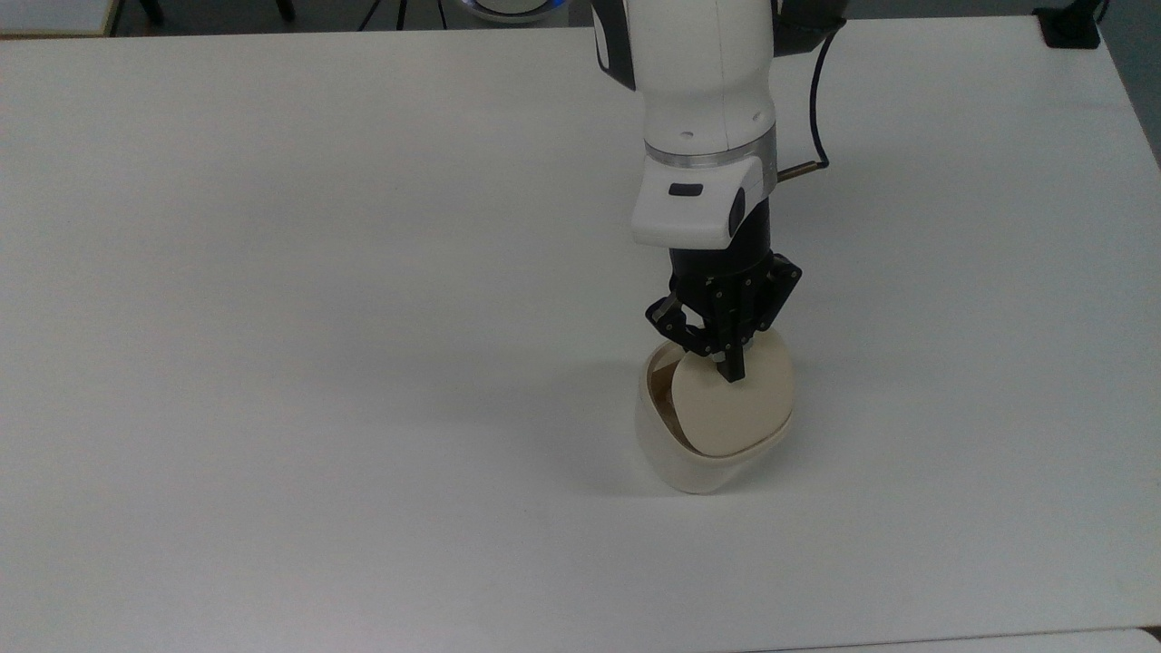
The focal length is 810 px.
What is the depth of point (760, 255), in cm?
57.6
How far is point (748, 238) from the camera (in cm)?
56.1
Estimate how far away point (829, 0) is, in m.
0.543
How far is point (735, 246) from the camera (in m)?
0.560
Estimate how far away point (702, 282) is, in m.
0.600
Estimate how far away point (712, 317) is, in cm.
62.1
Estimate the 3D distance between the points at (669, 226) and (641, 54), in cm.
10.5
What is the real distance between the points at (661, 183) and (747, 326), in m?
0.174
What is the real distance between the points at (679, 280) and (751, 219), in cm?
7.4
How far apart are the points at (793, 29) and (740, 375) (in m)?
0.270
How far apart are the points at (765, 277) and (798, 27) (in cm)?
18.0
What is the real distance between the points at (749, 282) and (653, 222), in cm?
13.4
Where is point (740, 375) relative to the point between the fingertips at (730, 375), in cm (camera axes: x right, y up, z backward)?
0.6, 0.1, 1.2
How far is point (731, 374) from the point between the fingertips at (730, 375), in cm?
1.6
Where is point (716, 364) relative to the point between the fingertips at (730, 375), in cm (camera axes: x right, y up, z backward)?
-1.5, 1.0, 1.6
